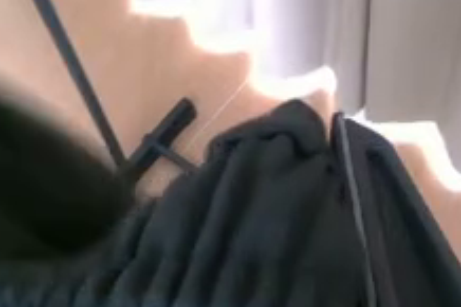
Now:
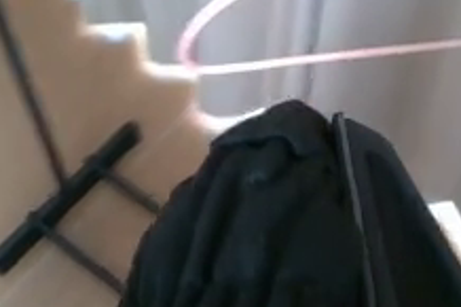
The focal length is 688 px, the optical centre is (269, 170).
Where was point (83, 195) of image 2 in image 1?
[142, 174]
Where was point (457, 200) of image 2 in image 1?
out of view
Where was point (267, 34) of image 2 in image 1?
[318, 0]
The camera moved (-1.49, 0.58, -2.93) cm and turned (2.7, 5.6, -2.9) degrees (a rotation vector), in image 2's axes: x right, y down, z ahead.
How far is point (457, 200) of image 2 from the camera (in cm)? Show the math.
Match in image 1: out of view, so can't triangulate
Estimated depth ≈ 128.7 cm
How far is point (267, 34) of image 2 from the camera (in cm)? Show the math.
Match in image 1: (318, 0)
Lens distortion: small
With the camera's turn undone = (318, 0) rotated by (-2.7, -5.6, 2.9) degrees = (258, 35)
Disparity in x = 258 - 267 = -9 px, too small to triangulate
Estimated depth ≈ 123.4 cm
